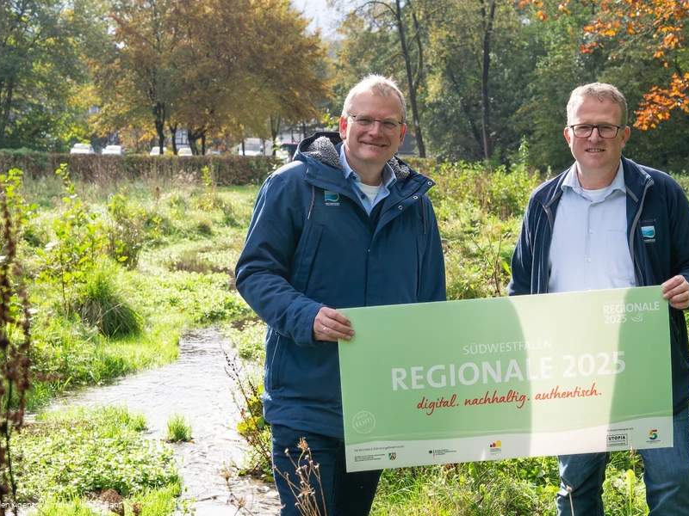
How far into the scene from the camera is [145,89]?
37860 mm

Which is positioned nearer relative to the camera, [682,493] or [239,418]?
[682,493]

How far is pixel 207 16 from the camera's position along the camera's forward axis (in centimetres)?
3713

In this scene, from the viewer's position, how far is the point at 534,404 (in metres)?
2.92

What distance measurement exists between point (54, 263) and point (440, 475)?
5823 mm

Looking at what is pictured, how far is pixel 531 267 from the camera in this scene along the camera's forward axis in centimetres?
345

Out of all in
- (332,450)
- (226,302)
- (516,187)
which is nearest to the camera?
(332,450)

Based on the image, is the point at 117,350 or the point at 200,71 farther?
the point at 200,71

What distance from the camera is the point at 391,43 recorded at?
4389 cm

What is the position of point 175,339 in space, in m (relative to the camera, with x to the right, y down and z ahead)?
(-1.88, 0.90, 8.89)

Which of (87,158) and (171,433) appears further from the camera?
(87,158)

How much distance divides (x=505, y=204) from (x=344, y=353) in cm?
1233

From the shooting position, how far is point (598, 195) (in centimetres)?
322

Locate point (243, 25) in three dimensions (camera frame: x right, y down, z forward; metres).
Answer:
(-4.71, -10.84, 37.25)

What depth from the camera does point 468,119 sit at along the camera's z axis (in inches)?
1878

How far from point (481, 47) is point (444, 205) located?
30.2m

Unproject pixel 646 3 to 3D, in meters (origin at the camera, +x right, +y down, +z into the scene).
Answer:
(5.77, -4.88, 15.11)

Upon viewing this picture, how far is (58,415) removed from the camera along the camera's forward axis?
599 centimetres

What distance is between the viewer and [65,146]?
158ft

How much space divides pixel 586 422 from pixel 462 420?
49 cm

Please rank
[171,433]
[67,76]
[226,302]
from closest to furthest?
[171,433]
[226,302]
[67,76]

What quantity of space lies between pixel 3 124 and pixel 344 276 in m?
42.0

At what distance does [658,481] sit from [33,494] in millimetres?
3245
